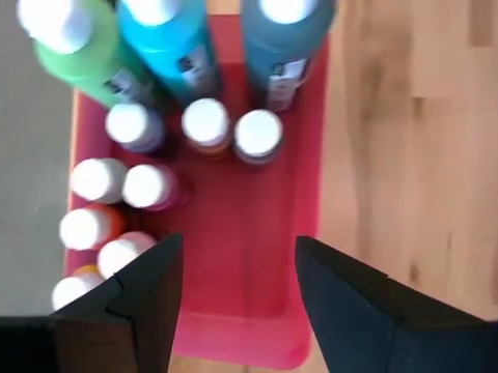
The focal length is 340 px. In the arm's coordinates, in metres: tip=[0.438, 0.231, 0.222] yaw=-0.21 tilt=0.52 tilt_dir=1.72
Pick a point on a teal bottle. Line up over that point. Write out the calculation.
Teal bottle: at (286, 46)
Spot straight below the gripper: (264, 239)
Gap right in the picture ~ 0.020 m
Gap up in the picture ~ 0.100 m
Picture right, in the arm's axes = (cos(yaw), sin(yaw)) = (cos(-0.21), sin(-0.21)) = (0.978, -0.208)
Picture up, in the arm's axes = (-sin(yaw), cos(yaw)) = (0.208, 0.978)
Move = gap right * picture right + gap up * picture up = 0.020 * (0.978, -0.208) + 0.100 * (0.208, 0.978) = (0.040, 0.094) m
Target = tip + move = (0.438, 0.231) + (0.040, 0.094) = (0.478, 0.325) m
Length of the move = sqrt(0.040**2 + 0.094**2) = 0.102 m
Lined up already (within 0.02 m)? 0.102 >= 0.02, so no
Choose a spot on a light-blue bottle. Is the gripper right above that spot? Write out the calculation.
Light-blue bottle: at (167, 46)
Spot straight below the gripper: (264, 239)
Gap right in the picture ~ -0.044 m
Gap up in the picture ~ 0.106 m
Picture right, in the arm's axes = (cos(yaw), sin(yaw)) = (cos(-0.21), sin(-0.21)) = (0.978, -0.208)
Picture up, in the arm's axes = (-sin(yaw), cos(yaw)) = (0.208, 0.978)
Move = gap right * picture right + gap up * picture up = -0.044 * (0.978, -0.208) + 0.106 * (0.208, 0.978) = (-0.021, 0.113) m
Target = tip + move = (0.438, 0.231) + (-0.021, 0.113) = (0.417, 0.344) m
Length of the move = sqrt((-0.021)**2 + 0.113**2) = 0.115 m
Lined up (within 0.02 m)? 0.115 >= 0.02, so no
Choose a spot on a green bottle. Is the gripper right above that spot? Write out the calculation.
Green bottle: at (80, 52)
Spot straight below the gripper: (264, 239)
Gap right in the picture ~ -0.090 m
Gap up in the picture ~ 0.102 m
Picture right, in the arm's axes = (cos(yaw), sin(yaw)) = (cos(-0.21), sin(-0.21)) = (0.978, -0.208)
Picture up, in the arm's axes = (-sin(yaw), cos(yaw)) = (0.208, 0.978)
Move = gap right * picture right + gap up * picture up = -0.090 * (0.978, -0.208) + 0.102 * (0.208, 0.978) = (-0.067, 0.118) m
Target = tip + move = (0.438, 0.231) + (-0.067, 0.118) = (0.371, 0.349) m
Length of the move = sqrt((-0.067)**2 + 0.118**2) = 0.136 m
Lined up (within 0.02 m)? 0.136 >= 0.02, so no
